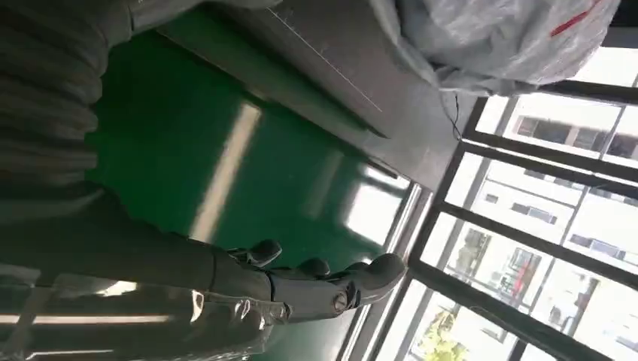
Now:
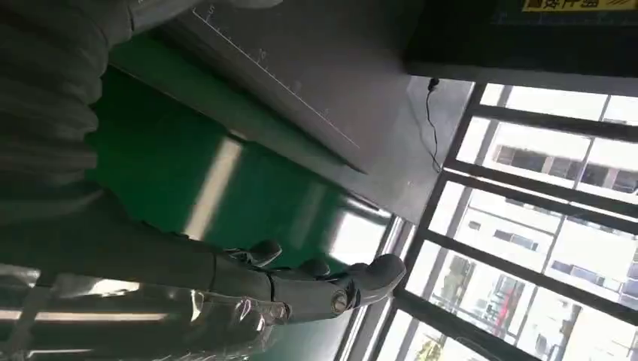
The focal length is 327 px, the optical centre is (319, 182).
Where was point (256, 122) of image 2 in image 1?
[278, 82]
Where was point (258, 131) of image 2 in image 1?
[281, 92]
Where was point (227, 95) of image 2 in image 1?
[250, 54]
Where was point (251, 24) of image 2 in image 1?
out of view
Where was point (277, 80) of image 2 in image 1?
[300, 37]
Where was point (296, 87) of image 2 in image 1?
[319, 45]
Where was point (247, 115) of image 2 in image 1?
[270, 75]
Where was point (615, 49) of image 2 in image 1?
out of view
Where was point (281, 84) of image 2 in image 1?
[304, 41]
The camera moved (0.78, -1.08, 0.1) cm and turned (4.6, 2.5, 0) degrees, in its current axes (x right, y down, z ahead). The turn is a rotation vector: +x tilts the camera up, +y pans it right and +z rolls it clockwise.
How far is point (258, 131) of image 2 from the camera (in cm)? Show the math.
Same point in image 1: (281, 92)
Lens distortion: small
With the camera's turn undone = (281, 92) rotated by (-4.6, -2.5, 0) degrees = (267, 119)
Disparity in y = 119 - 131 = -12 px
Pixels from centre = 119 - 182 = -63 px
Depth = (focal length * move down - pixels from centre * move ahead) / disparity = (327 * (-1.08) - (-63) * 0.1) / (-12) = (-353.16 - (-6.3)) / (-12) = -346.86 / (-12) = 28.9 cm
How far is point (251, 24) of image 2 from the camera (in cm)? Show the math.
Same point in image 1: out of view, so can't triangulate
Depth by eye ≈ 21.1 cm
